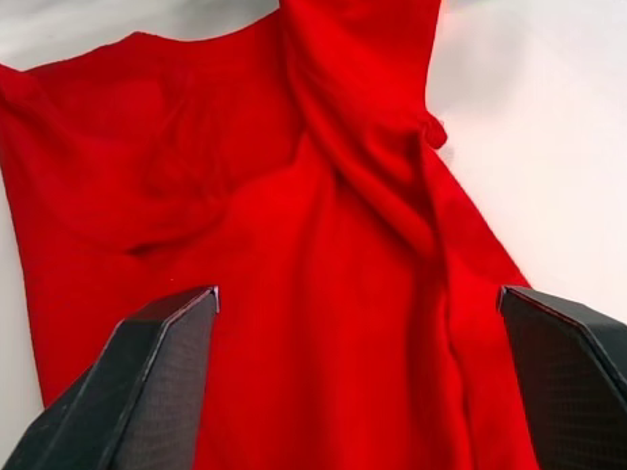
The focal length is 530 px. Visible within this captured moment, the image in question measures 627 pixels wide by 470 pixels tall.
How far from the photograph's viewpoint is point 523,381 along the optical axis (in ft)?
0.302

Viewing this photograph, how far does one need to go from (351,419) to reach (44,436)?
0.468 feet

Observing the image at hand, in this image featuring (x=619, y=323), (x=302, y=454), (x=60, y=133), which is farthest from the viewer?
(x=60, y=133)

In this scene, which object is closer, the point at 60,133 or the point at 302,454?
the point at 302,454

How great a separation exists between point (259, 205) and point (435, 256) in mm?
85

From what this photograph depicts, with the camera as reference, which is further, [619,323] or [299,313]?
[299,313]

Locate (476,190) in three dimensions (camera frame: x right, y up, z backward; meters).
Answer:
(0.086, 0.023, -0.277)

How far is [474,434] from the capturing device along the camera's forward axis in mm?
184

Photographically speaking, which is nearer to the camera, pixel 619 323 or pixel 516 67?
pixel 619 323

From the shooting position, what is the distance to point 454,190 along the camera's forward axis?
259 mm

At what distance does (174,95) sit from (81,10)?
0.138 metres

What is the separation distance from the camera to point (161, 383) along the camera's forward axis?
0.232 ft

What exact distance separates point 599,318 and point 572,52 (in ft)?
1.212

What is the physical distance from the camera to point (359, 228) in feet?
0.820

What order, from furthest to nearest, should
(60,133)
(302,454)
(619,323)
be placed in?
(60,133)
(302,454)
(619,323)

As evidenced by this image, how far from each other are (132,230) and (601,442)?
0.214 meters

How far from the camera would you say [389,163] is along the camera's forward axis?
26.1 centimetres

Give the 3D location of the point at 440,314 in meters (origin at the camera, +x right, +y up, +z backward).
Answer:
(0.052, -0.033, -0.213)

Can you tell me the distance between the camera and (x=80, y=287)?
22.2 centimetres

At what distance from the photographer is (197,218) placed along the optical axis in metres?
0.245

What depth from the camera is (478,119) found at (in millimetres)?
321

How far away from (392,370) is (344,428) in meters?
0.032

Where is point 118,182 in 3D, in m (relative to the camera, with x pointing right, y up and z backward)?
(-0.094, 0.025, -0.259)
